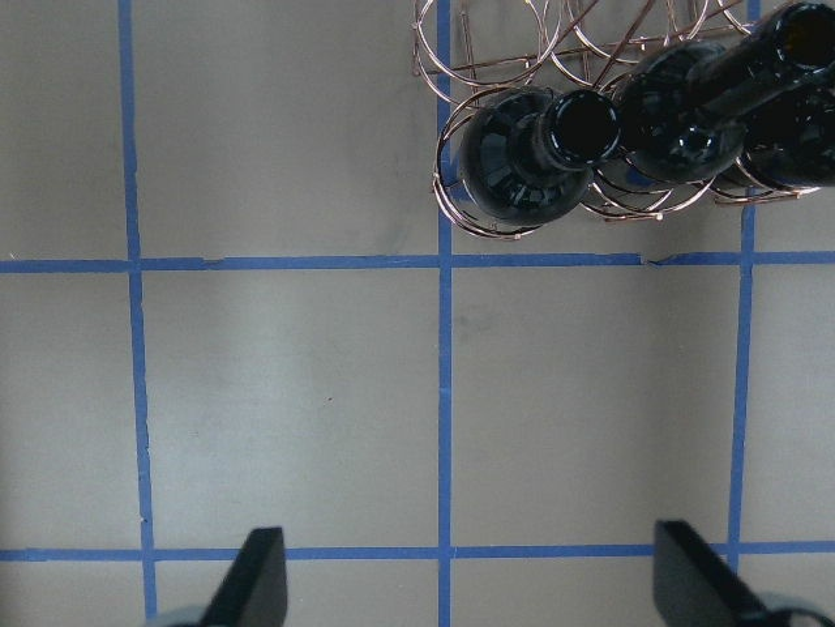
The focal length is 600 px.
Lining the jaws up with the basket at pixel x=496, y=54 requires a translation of 1.8 in to the right and 9.0 in up.
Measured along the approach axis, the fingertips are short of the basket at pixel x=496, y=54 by 12.7 in.
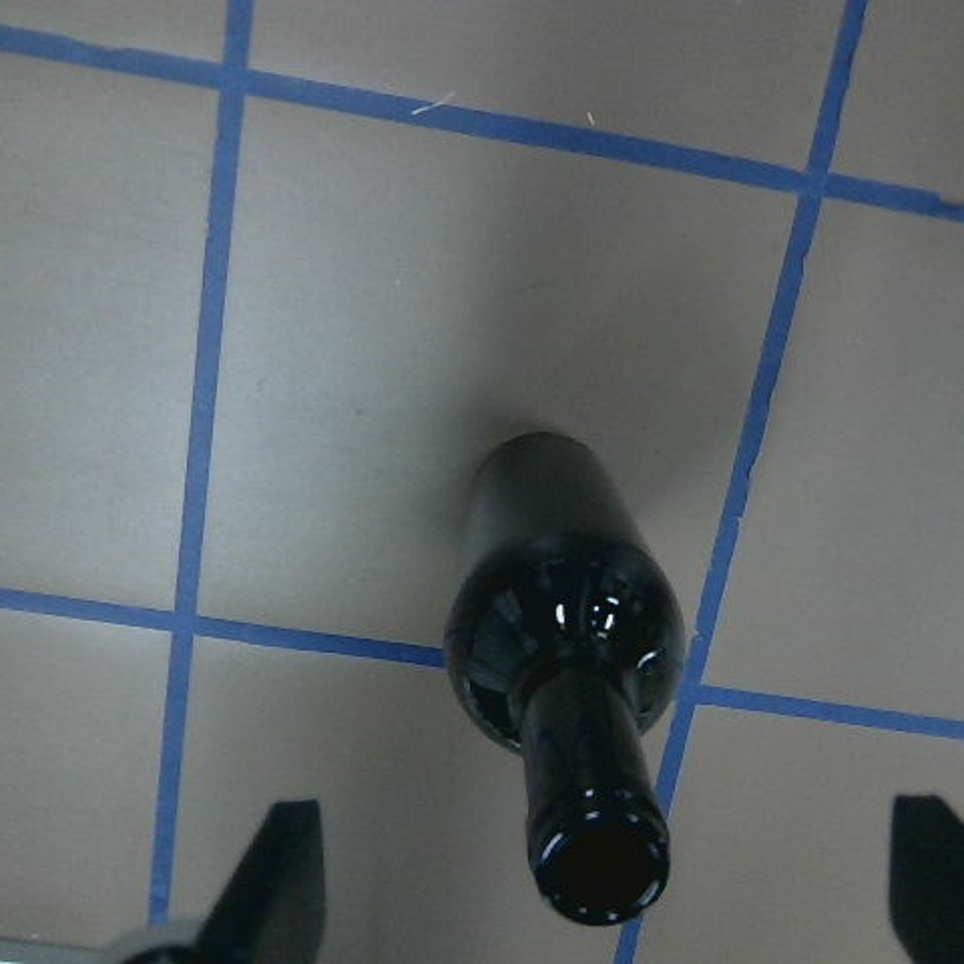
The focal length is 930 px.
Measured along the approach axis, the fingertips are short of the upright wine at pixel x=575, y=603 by 3.9 in.
